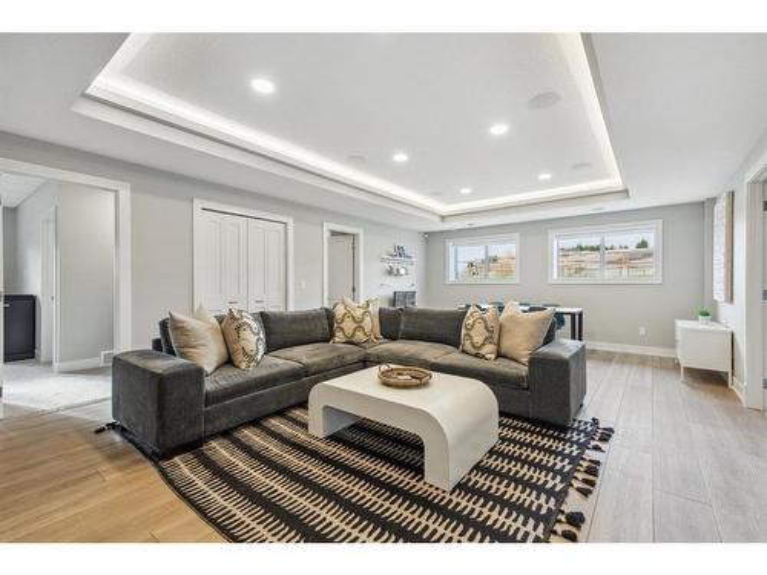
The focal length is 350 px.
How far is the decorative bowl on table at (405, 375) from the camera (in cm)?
229.9
